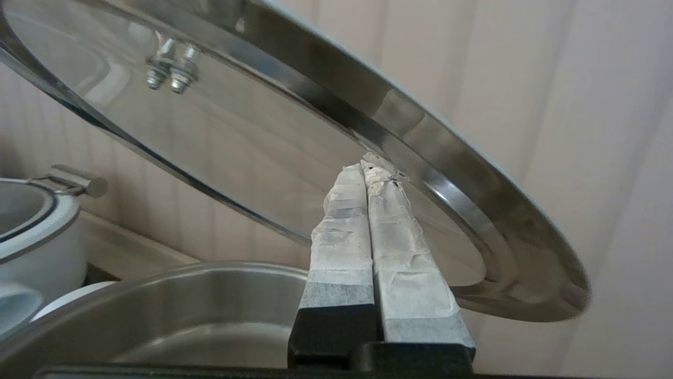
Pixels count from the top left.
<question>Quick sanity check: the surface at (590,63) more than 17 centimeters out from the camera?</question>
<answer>yep</answer>
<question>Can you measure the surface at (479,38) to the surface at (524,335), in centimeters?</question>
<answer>about 28.1 centimeters</answer>
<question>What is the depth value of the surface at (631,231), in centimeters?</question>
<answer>about 26.9 centimeters</answer>
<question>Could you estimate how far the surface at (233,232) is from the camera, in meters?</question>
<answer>about 0.497 meters</answer>
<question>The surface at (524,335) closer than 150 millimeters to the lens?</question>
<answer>nope</answer>
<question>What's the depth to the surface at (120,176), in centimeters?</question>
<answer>about 59.1 centimeters</answer>
